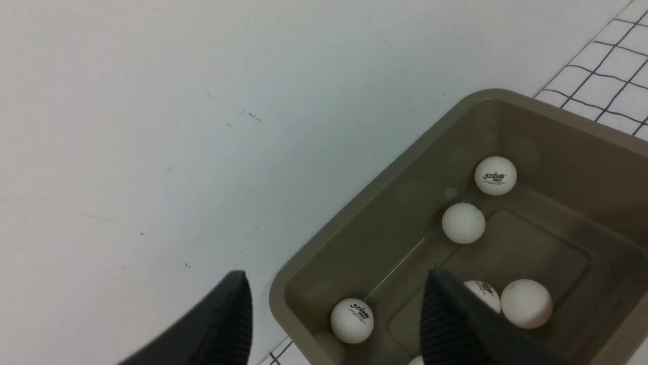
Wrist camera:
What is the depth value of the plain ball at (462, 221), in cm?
Its depth is about 43.4 cm.
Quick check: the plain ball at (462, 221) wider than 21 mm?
yes
